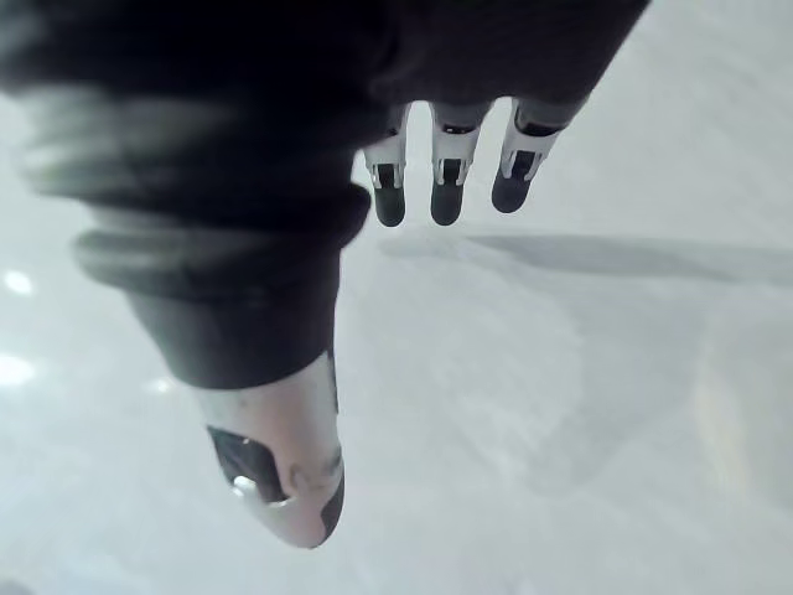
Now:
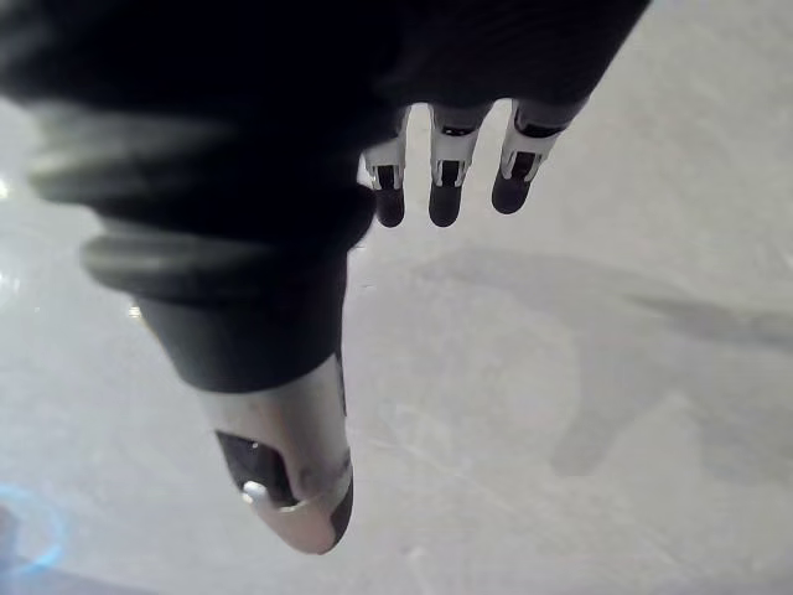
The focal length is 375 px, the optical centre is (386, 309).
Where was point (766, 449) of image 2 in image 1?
[775, 320]
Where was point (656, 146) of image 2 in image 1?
hidden
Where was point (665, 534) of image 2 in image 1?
[691, 424]
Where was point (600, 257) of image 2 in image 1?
[568, 145]
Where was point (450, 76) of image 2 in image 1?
on the gripper
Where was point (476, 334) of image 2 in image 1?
[450, 239]
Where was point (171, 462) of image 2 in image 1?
[117, 426]
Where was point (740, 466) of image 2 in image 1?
[753, 342]
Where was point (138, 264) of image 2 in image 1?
on the gripper
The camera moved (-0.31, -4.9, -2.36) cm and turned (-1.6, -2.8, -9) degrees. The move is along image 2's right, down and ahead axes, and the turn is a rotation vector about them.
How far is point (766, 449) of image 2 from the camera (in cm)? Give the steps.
In image 1: (775, 320)
Lens distortion: small
With the camera's turn undone = (775, 320) rotated by (1.6, 2.8, 9) degrees = (808, 375)
Disparity in y = 375 - 449 = -74 px
Pixels from centre = 375 - 309 = 66 px
Depth = (focal length · move down - pixels from centre · move ahead) / disparity = (375 · (-4.9) - 66 · (-2.36)) / (-74) = (-1837.5 - (-155.76)) / (-74) = -1681.74 / (-74) = 22.7 cm
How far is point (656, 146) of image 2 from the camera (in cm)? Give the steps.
In image 1: hidden, so can't triangulate
Estimated depth ≈ 24.5 cm
